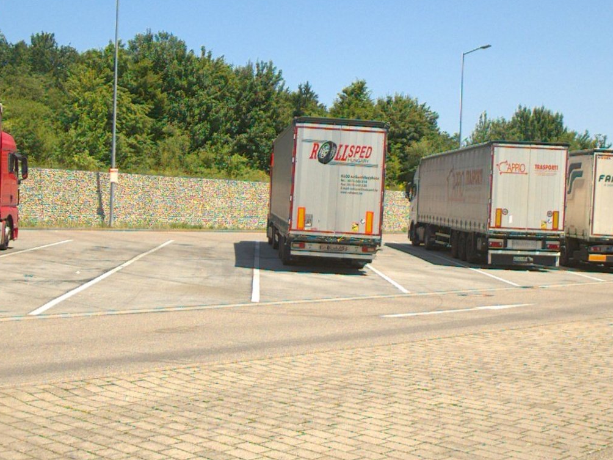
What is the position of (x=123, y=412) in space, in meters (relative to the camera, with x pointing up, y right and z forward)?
(-1.23, -1.30, 6.96)

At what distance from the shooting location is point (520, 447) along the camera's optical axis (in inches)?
260

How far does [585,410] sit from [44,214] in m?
40.5

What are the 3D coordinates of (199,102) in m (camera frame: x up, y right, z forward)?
(7.04, -6.26, 57.19)

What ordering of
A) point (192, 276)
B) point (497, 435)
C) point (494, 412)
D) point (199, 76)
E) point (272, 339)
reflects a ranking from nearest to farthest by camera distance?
point (497, 435) → point (494, 412) → point (272, 339) → point (192, 276) → point (199, 76)

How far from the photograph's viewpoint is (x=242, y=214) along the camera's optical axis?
55.0 metres

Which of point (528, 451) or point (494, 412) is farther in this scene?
point (494, 412)

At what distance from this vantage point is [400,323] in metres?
14.9

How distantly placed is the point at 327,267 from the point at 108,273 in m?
7.69

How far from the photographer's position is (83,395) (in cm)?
758

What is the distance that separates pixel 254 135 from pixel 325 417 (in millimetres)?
52332

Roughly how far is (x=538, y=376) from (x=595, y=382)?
51cm

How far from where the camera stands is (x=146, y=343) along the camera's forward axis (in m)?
12.0

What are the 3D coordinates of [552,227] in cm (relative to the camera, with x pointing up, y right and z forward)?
(9, 804, 3256)

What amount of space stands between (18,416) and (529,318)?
10.7 meters

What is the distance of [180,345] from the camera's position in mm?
11682

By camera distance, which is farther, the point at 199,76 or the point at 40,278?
the point at 199,76

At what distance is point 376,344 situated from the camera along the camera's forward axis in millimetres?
11090

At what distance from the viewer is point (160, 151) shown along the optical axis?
177 feet

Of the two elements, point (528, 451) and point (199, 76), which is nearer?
point (528, 451)

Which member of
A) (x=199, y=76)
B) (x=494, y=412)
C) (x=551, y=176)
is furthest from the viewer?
(x=199, y=76)

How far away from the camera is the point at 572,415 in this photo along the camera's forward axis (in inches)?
300

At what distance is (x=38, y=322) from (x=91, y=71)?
42833 millimetres
